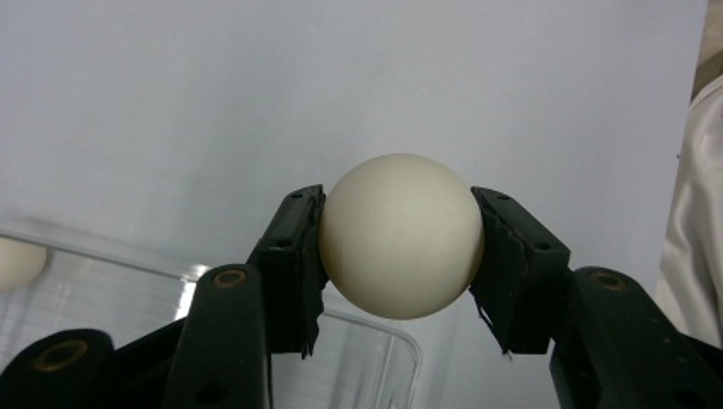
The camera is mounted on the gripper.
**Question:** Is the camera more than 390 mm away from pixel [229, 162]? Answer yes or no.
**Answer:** no

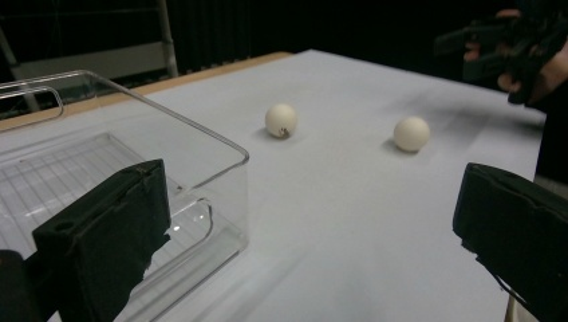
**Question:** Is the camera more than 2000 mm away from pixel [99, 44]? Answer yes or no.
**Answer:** no

